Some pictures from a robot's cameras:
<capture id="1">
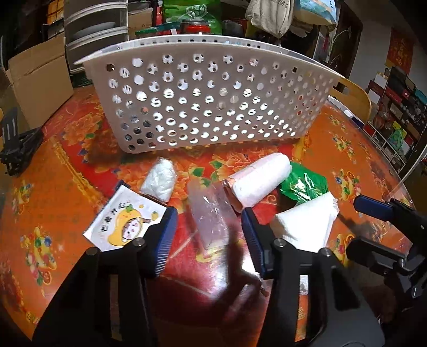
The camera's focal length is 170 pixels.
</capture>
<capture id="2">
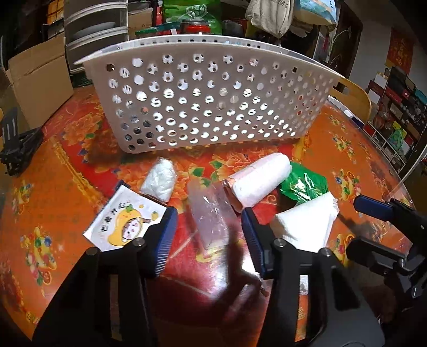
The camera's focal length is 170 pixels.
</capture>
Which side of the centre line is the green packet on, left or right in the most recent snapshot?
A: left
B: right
B: right
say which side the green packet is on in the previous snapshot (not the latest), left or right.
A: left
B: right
B: right
